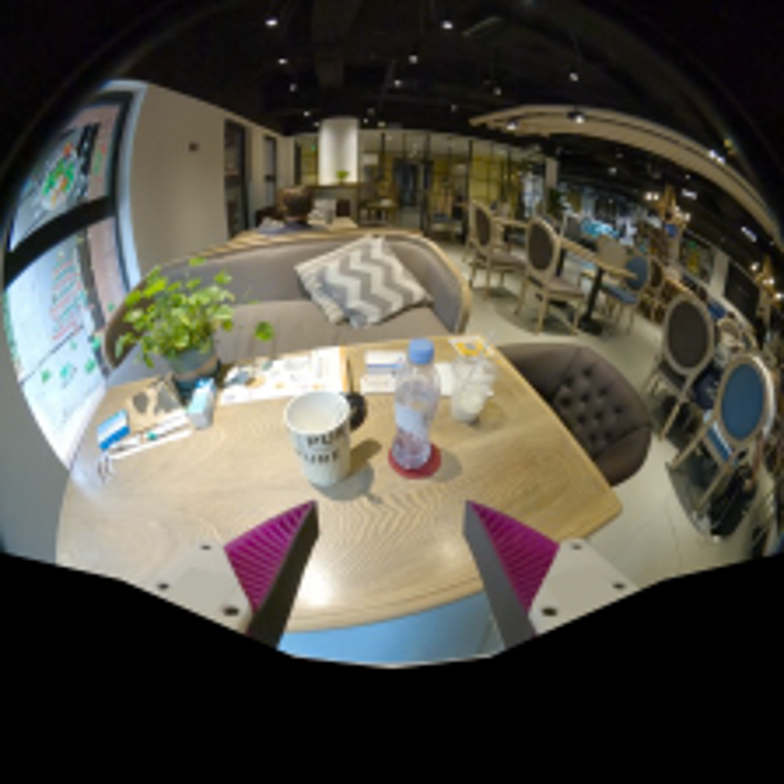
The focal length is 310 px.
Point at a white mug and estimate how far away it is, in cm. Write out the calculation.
Pixel: (316, 418)
Opposite edges: (325, 393), (325, 484)
Size in pixels = 484 − 393 = 91 px
True size ≈ 13.9 cm
Depth = focal length × true size / size in pixels = 310 × 13.9 / 91 = 47.4 cm
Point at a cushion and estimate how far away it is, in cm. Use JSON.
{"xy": [372, 285], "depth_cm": 132.9}
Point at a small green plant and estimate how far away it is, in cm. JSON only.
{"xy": [166, 320], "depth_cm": 50.0}
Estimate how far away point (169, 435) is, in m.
0.506
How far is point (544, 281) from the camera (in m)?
2.175
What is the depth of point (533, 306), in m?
2.947
